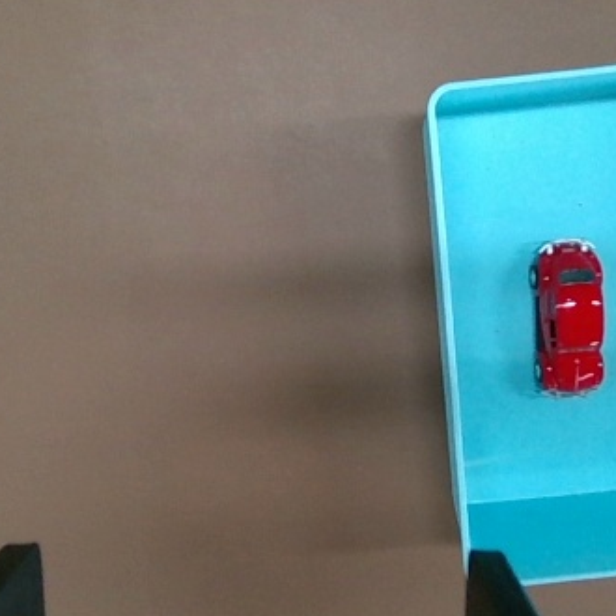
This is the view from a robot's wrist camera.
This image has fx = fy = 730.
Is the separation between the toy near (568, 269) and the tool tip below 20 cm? Nope.
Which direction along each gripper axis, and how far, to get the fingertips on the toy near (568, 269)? Right: 19.3 cm, up: 4.5 cm, forward: 33.9 cm.
